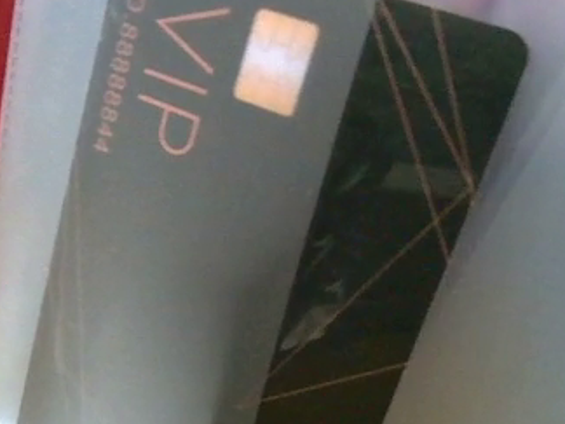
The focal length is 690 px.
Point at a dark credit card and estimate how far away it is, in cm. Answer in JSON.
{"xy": [438, 74], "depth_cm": 7.9}
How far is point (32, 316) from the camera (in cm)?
11.6
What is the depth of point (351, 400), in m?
0.094
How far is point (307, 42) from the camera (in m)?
0.085
